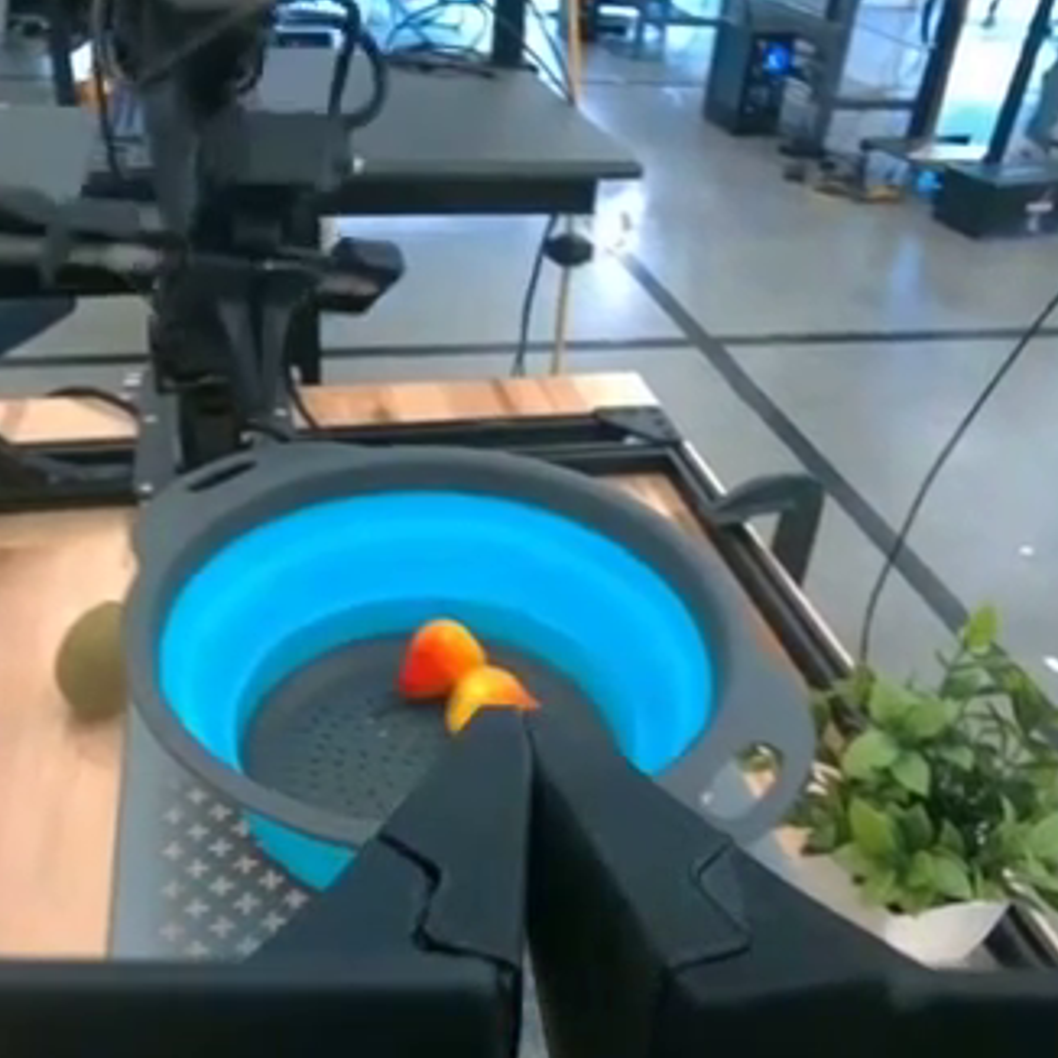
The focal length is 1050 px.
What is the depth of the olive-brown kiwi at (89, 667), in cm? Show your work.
Real size: about 6.2 cm
Endpoints: (87, 612), (92, 719)
Size in pixels = sqrt((92 - 87)^2 + (719 - 612)^2) = 107 px
Distance from the camera = focal length * real size / size in pixels = 1050 * 6.2 / 107 = 60.8 cm
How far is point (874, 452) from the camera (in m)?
2.68
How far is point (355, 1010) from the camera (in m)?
0.04
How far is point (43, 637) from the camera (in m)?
0.67
